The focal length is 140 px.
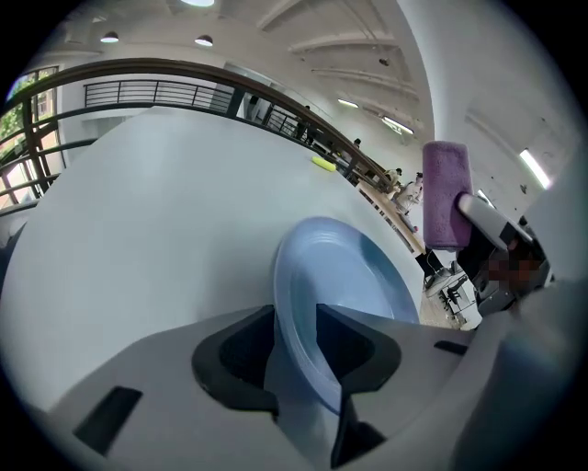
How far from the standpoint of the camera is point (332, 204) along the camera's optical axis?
38.4cm

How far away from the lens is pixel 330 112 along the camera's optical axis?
16.125ft

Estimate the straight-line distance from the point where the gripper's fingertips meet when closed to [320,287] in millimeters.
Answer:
64

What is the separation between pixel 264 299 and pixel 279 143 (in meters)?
0.661

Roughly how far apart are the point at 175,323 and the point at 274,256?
0.396ft

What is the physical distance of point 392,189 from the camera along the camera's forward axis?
2.234 metres

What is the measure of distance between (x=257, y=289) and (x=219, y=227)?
0.084m

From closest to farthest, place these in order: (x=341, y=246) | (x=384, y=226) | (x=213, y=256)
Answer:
(x=213, y=256) → (x=341, y=246) → (x=384, y=226)

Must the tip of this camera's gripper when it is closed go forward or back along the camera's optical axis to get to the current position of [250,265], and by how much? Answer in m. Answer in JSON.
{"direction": "forward", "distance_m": 0.034}

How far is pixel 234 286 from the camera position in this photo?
0.121 metres

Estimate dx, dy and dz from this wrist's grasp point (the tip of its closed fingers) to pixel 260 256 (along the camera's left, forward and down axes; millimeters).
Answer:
(46, 48, -34)

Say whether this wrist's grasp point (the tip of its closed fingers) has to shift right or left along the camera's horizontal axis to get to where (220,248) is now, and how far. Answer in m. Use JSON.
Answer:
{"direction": "left", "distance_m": 0.084}

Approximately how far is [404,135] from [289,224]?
21.208ft

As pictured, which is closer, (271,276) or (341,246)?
(271,276)

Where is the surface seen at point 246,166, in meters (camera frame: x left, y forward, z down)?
(0.104, 0.281, -0.163)

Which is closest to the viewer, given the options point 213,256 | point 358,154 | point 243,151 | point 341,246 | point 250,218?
point 213,256

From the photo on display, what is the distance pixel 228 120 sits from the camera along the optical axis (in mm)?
489

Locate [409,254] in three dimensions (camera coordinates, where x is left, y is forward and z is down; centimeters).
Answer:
(-54.2, 54.1, 7.1)

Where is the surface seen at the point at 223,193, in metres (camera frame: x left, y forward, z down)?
(0.104, 0.190, -0.068)

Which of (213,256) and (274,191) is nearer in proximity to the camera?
(213,256)

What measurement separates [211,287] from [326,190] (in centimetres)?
42.5

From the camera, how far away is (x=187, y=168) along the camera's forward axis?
18.1 cm

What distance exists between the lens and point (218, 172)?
8.45 inches

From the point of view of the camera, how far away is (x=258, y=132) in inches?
21.93

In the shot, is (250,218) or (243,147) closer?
(250,218)

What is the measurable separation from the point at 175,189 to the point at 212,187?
0.180 feet

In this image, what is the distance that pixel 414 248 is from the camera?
42.00 inches
